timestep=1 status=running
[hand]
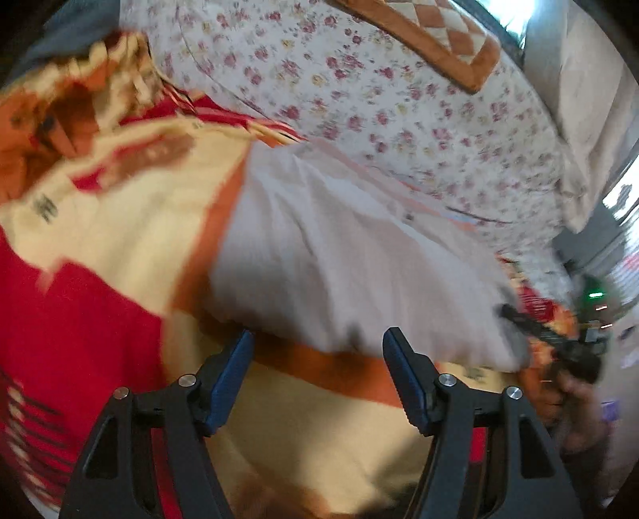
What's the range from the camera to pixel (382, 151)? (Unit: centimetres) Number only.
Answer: 41.8
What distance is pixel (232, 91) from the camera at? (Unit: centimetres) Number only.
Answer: 32.6
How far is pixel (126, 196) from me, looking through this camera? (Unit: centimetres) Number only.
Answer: 12.9
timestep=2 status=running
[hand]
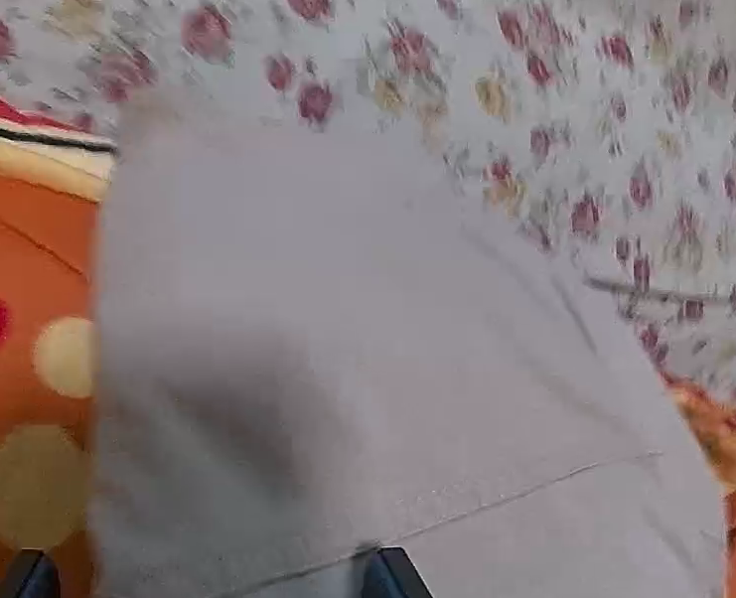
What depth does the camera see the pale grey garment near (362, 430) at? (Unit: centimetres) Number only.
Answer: 13.2
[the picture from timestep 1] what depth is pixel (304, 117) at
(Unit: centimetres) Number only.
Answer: 37.1
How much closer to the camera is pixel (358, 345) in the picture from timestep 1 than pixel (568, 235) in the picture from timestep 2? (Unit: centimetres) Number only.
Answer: 24.7
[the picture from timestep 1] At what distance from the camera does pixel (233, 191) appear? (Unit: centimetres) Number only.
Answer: 20.9
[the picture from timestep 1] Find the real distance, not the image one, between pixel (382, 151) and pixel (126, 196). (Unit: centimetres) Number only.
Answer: 42.1
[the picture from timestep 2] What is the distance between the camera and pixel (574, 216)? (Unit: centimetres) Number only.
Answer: 39.2
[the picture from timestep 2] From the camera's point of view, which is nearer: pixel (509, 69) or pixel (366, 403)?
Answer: pixel (366, 403)
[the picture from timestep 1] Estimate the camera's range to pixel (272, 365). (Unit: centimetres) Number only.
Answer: 13.4
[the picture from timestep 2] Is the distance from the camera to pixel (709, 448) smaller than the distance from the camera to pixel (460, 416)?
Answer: no
